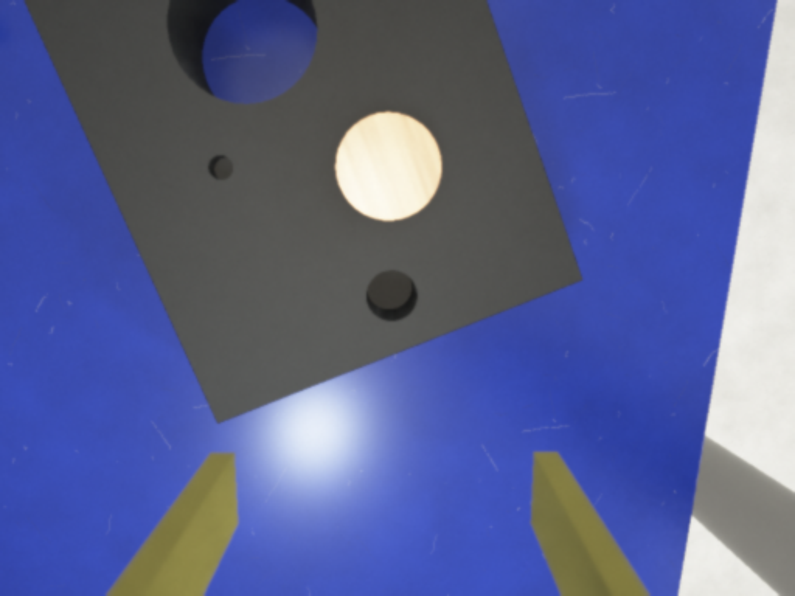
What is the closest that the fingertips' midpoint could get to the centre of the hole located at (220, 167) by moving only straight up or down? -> About 0.097 meters.
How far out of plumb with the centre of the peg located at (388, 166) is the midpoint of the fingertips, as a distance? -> About 0.078 meters.
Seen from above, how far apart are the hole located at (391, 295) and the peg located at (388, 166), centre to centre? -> About 0.049 meters.
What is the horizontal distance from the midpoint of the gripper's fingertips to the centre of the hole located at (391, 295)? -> About 0.029 meters.
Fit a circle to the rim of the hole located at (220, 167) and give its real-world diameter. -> About 0.009 meters.
